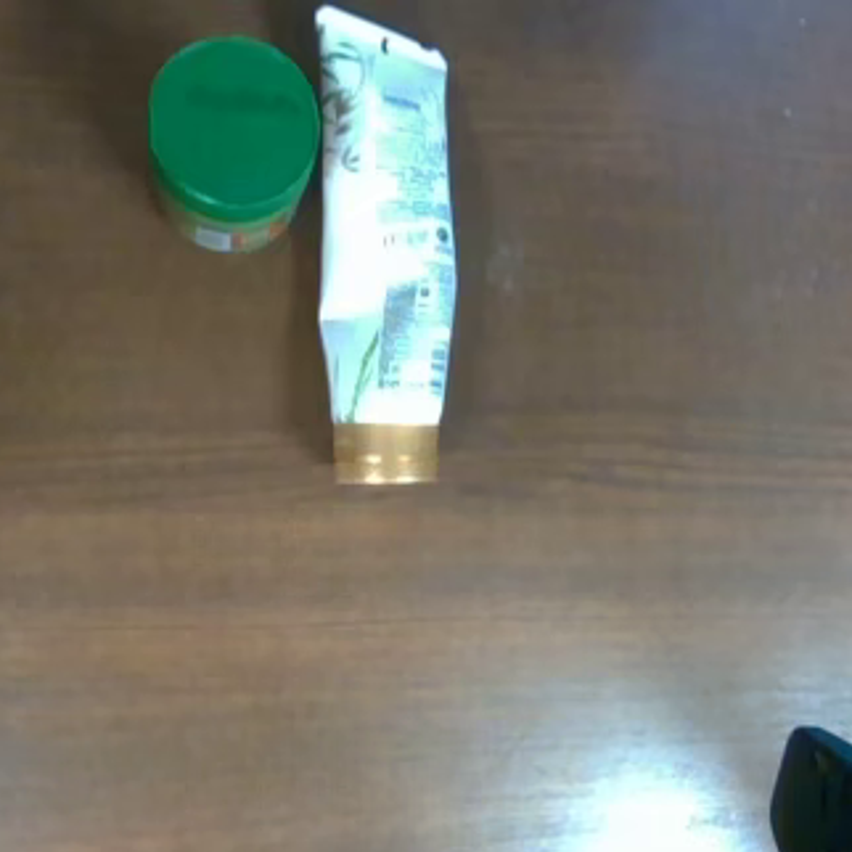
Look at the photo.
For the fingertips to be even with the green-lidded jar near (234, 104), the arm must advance 29 centimeters.
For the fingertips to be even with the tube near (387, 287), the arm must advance 31 centimeters.
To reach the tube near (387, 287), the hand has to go right.
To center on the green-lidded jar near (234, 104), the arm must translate left.
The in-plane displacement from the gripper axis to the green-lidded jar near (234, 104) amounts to 5 centimeters left and 6 centimeters up.
